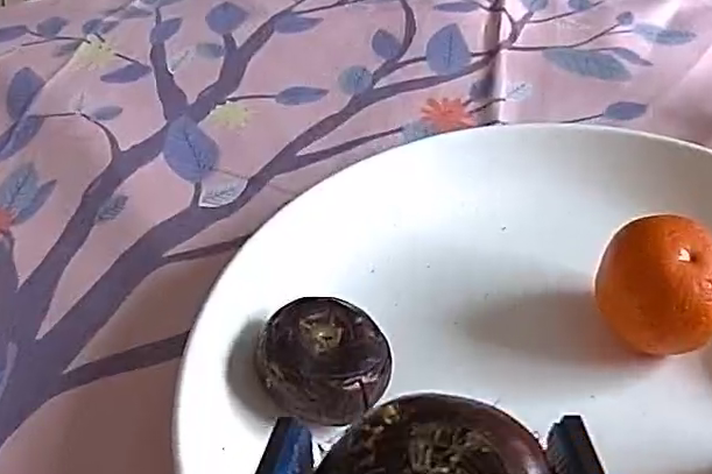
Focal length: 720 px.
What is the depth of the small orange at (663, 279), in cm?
23.0
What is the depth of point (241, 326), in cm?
21.4
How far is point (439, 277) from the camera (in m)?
0.26
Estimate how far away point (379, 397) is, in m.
0.21
